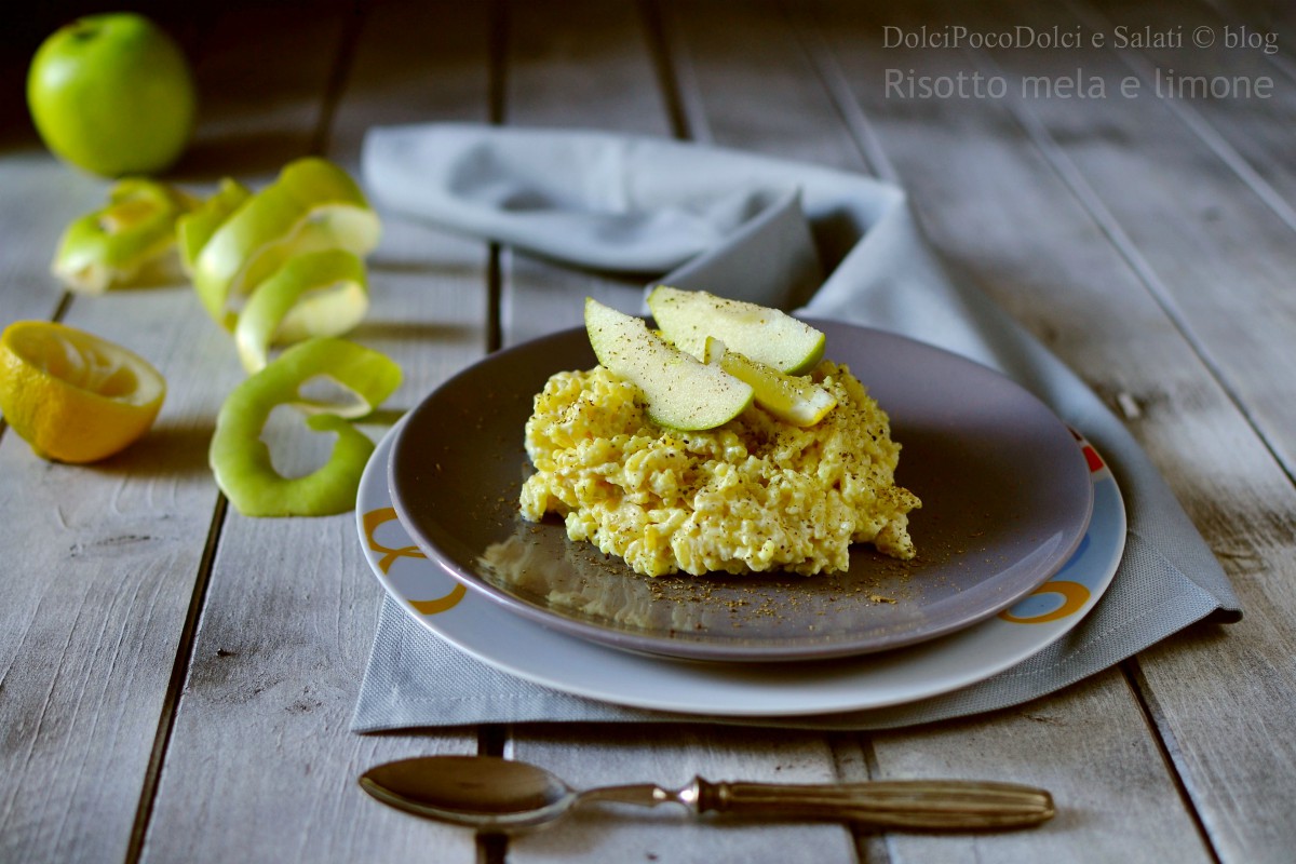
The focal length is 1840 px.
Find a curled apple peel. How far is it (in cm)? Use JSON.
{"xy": [286, 389], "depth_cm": 68.9}
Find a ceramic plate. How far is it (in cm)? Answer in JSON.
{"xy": [740, 682], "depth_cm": 53.0}
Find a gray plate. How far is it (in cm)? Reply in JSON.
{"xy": [772, 617], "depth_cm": 54.4}
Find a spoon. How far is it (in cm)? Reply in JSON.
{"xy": [552, 798], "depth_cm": 51.1}
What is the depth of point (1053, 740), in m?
0.537
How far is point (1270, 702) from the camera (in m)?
0.554
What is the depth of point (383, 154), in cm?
90.1
